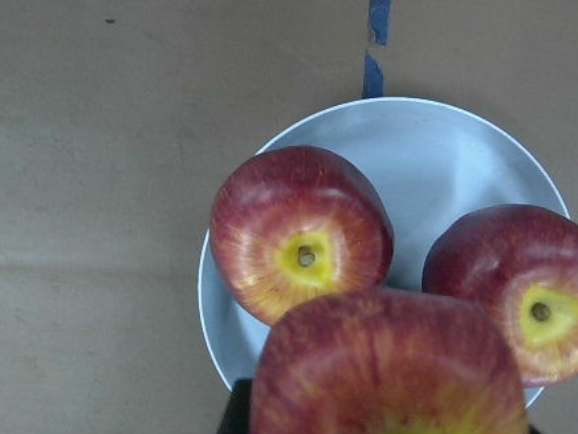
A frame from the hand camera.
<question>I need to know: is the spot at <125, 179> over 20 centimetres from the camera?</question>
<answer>Yes</answer>
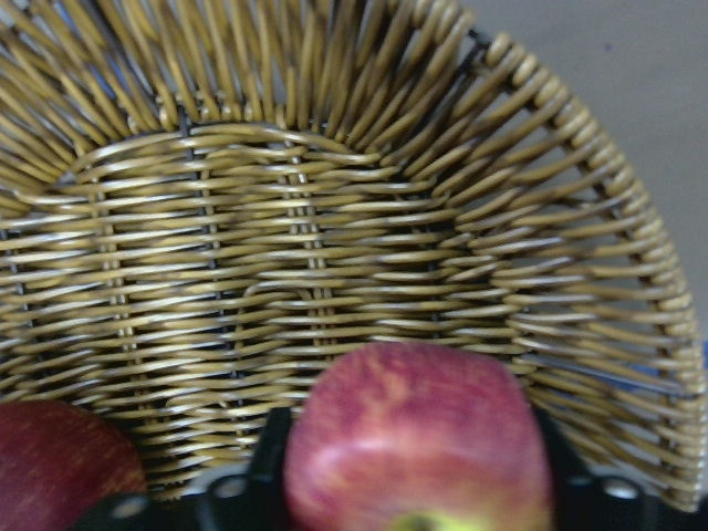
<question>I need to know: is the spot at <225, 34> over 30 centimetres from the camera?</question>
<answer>No</answer>
